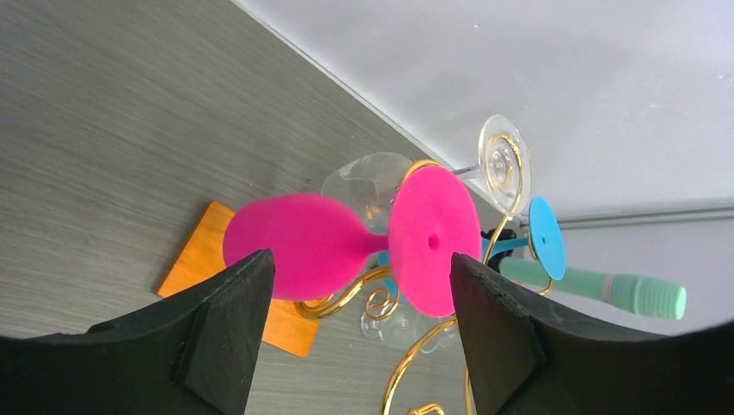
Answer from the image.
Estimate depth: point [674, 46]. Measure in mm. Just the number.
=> 471
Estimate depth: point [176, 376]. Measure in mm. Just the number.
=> 73
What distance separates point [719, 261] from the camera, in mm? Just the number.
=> 783
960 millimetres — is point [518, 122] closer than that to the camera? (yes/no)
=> Yes
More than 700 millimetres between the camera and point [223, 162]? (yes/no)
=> No
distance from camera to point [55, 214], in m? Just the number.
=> 0.352
